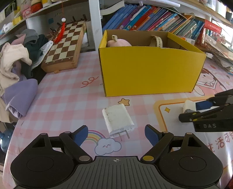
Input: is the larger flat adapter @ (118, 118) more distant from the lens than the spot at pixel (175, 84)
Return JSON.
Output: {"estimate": false}
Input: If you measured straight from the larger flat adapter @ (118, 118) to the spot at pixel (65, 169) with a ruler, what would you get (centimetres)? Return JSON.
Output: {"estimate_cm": 13.5}
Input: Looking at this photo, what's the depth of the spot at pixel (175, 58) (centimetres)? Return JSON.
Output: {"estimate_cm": 17.8}
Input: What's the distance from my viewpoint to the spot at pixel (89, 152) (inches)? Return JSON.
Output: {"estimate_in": 6.4}
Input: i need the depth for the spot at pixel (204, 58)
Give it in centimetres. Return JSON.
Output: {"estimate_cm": 17.2}
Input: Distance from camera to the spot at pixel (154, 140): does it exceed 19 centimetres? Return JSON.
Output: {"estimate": false}
